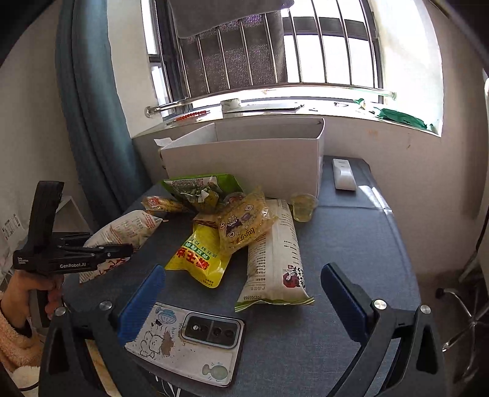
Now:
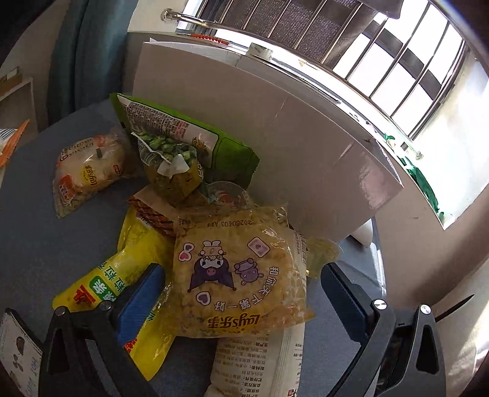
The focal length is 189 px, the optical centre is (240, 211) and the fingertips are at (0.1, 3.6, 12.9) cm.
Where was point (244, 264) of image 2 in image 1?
[244, 216]
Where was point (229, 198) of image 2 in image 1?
[236, 199]
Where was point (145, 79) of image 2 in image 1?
[171, 168]
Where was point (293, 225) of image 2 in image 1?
[276, 197]
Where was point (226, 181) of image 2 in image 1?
[232, 193]
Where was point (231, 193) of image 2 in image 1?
[236, 196]
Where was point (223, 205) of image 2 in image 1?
[233, 202]
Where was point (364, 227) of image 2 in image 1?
[342, 179]
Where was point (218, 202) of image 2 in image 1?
[230, 203]
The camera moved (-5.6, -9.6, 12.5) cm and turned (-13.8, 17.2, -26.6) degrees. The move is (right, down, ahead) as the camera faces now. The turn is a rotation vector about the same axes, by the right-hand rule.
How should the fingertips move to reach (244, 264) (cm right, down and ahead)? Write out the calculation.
Same point in image 1: (244, 216)
Lens distortion: small
Without the rotation = (244, 216) rotated by (13.8, -17.2, 26.6) degrees = (195, 158)
Parallax in y = 158 - 264 = -106 px
Pixels from centre = 158 - 211 = -53 px
Depth = (focal length * move down - pixels from centre * move ahead) / parallax = (189 * (-9.6) - (-53) * 12.5) / (-106) = (-1814.4 - (-662.5)) / (-106) = -1151.9 / (-106) = 10.9 cm
Right of the camera = (x - centre x) * depth / focal length = (244 - 240) * 10.9 / 189 = 0.2 cm
Down from the camera = (y - centre y) * depth / focal length = (264 - 211) * 10.9 / 189 = 3.1 cm
Offset = (right, down, depth) - fingertips = (0.2, 3.1, 10.9) - (0.1, 3.6, 12.9) = (0.1, -0.5, -2.0) cm
Between the fingers? maybe
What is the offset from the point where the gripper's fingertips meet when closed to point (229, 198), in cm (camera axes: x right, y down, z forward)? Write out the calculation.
Same point in image 1: (236, 199)
Lens distortion: small
Without the rotation = (236, 199) rotated by (13.8, -17.2, 26.6) degrees = (195, 137)
Parallax in y = 137 - 198 = -61 px
Pixels from centre = 137 - 211 = -74 px
Depth = (focal length * move down - pixels from centre * move ahead) / parallax = (189 * (-9.6) - (-74) * 12.5) / (-61) = (-1814.4 - (-925)) / (-61) = -889.4 / (-61) = 14.6 cm
Right of the camera = (x - centre x) * depth / focal length = (229 - 240) * 14.6 / 189 = -0.8 cm
Down from the camera = (y - centre y) * depth / focal length = (198 - 211) * 14.6 / 189 = -1.0 cm
Offset = (right, down, depth) - fingertips = (-0.8, -1.0, 14.6) - (0.1, 3.6, 12.9) = (-0.9, -4.6, 1.7) cm
Between the fingers? no
